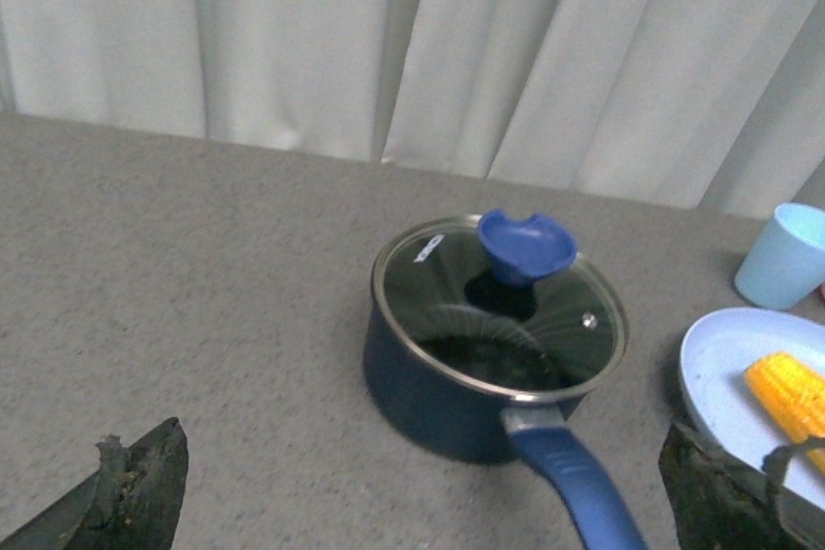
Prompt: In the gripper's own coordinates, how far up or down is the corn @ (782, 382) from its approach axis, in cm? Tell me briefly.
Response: Shift 17.3 cm down.

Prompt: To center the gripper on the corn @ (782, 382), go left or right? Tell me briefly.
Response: It's right for the corn @ (782, 382).

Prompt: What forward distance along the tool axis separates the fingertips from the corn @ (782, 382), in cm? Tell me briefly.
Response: 26.9 cm more.

